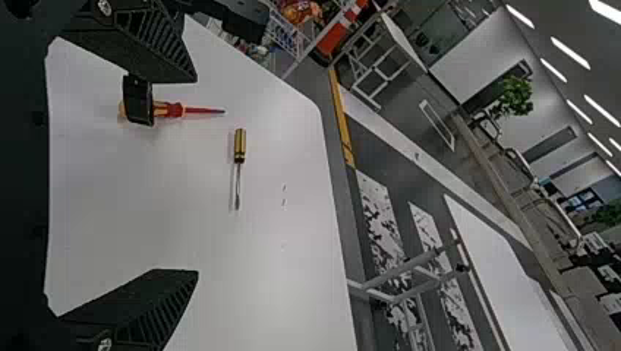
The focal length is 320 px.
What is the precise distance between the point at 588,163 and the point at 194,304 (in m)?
10.203

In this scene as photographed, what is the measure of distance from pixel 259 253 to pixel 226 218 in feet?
0.240

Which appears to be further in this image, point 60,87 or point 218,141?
point 218,141

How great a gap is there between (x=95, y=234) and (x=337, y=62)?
3.882 m

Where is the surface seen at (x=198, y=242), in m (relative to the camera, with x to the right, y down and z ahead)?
(-0.155, 0.091, 0.422)

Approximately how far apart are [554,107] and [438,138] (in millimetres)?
4570

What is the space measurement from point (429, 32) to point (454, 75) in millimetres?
1303

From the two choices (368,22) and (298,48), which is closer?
(298,48)

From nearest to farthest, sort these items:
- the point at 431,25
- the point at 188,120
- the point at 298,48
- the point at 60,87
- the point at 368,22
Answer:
the point at 60,87, the point at 188,120, the point at 298,48, the point at 368,22, the point at 431,25

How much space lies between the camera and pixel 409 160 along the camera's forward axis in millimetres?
3650

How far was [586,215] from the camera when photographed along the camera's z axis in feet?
26.881

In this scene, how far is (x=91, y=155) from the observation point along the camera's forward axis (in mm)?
390

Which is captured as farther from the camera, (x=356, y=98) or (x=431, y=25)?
(x=431, y=25)

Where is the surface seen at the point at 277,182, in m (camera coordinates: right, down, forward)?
(-0.072, 0.015, 0.608)

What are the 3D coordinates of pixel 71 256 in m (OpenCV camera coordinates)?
(-0.245, 0.083, 0.316)

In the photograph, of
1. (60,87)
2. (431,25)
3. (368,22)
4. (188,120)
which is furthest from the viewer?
(431,25)

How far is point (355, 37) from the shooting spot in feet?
11.906

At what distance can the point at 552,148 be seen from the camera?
806.3 centimetres

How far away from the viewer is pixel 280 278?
480mm

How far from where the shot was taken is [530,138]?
26.840 feet

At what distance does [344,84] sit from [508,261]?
8.886 ft

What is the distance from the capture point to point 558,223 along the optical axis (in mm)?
6328

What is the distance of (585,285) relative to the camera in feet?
16.434
